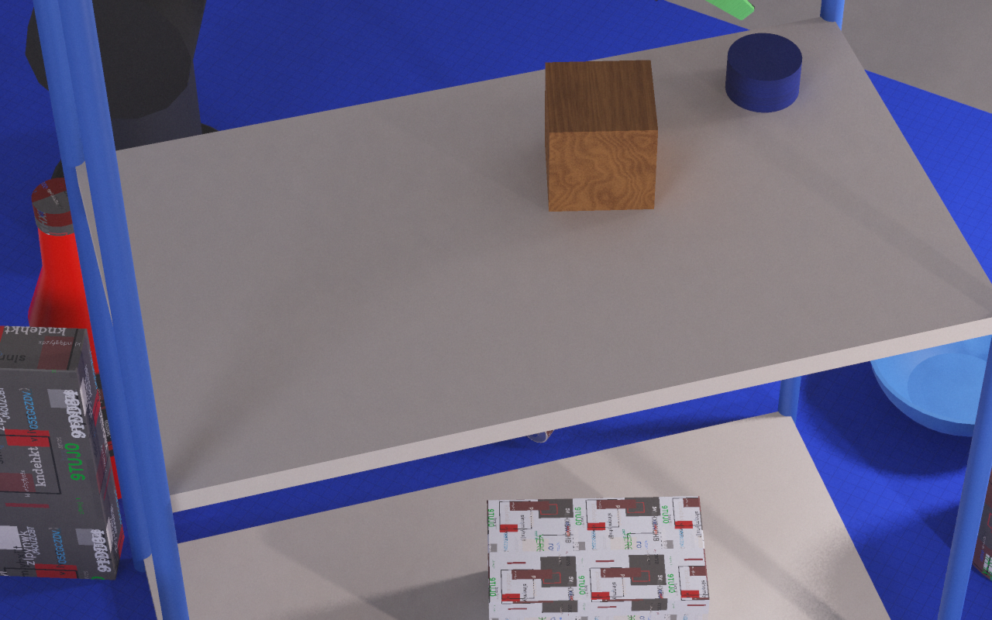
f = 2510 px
**Question:** Does the camera see the block at (600, 136) from a shorter distance than the spot at pixel (473, 575)? Answer yes or no.
**Answer:** Yes

**Question:** Which one is closer to the lens, the spot at pixel (127, 390) or the cylinder at (763, 72), in this image?
**Answer:** The spot at pixel (127, 390)

**Question:** Work out how far the spot at pixel (402, 13) is from the camera's viewpoint.
**Answer:** Approximately 1.89 meters

**Question:** Do you think the spot at pixel (235, 356) or the box at (597, 559) is closer to the camera?
**Answer:** The spot at pixel (235, 356)

**Question:** Guess how far the spot at pixel (134, 467) is from the lens.
**Answer:** Approximately 1.45 meters

**Question:** Quick one: depth of the spot at pixel (697, 181)?
**Answer:** Approximately 1.27 meters

**Question:** I want to know how far the cylinder at (763, 72) is from the spot at pixel (402, 13).
**Answer:** Approximately 0.64 meters

